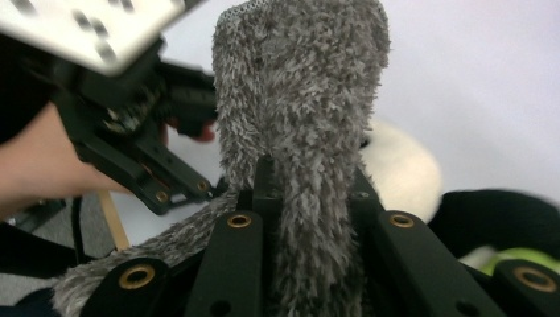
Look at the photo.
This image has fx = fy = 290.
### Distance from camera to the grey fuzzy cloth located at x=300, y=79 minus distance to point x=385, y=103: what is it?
-0.187 meters

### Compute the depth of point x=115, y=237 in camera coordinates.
0.302 meters

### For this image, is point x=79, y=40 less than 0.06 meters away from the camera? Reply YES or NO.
NO

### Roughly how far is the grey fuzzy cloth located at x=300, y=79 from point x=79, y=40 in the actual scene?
0.104 meters

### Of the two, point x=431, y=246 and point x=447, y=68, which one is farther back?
point x=447, y=68

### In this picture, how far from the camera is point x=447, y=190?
0.233 meters

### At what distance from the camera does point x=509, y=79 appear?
0.249 meters

